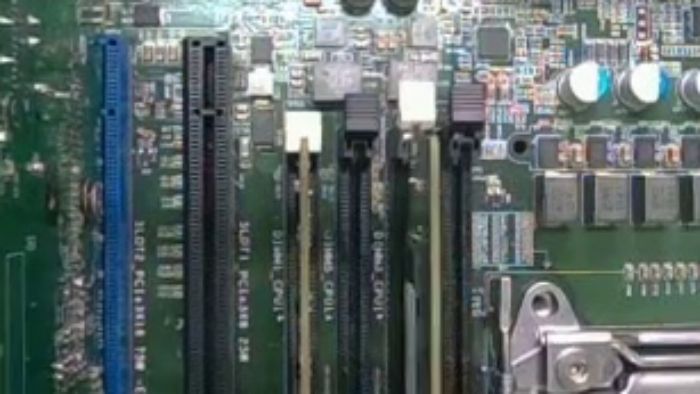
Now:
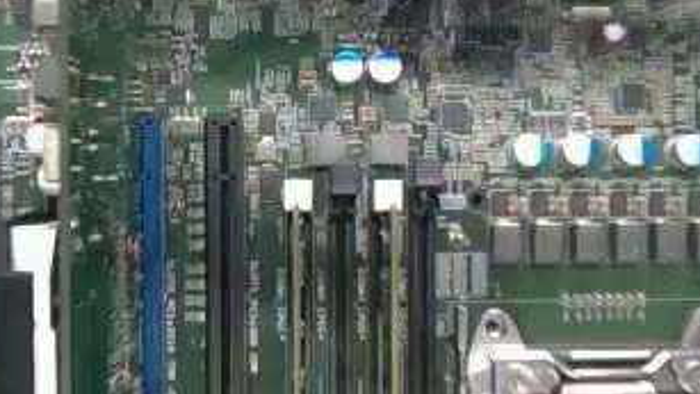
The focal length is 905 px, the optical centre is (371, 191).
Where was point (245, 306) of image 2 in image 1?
[233, 277]
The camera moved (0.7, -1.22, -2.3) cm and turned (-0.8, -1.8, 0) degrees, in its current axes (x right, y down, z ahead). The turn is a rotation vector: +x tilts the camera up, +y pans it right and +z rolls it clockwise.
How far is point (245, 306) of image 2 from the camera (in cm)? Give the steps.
Same point in image 1: (233, 277)
Lens distortion: small
Without the rotation = (233, 277) rotated by (0.8, 1.8, 0) degrees = (262, 264)
Shift in y = 264 - 306 = -42 px
Pixels from centre = 264 - 191 = 73 px
Depth = (focal length × move down - pixels from centre × move ahead) / shift = (905 × (-1.22) - 73 × (-2.3)) / (-42) = (-1104.1 - (-167.9)) / (-42) = -936.2 / (-42) = 22.3 cm
